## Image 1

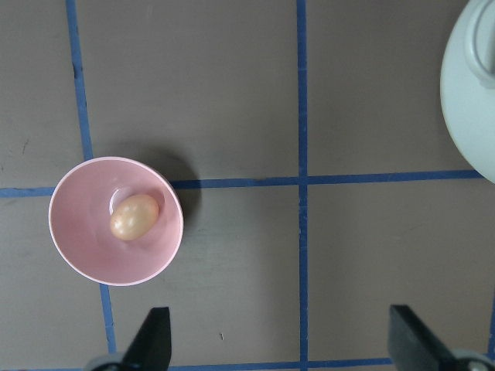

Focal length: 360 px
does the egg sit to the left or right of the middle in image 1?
left
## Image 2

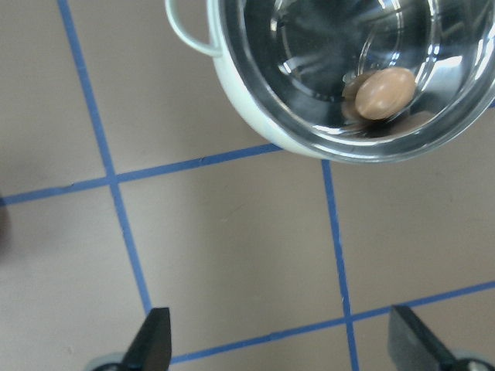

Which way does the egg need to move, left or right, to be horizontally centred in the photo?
left
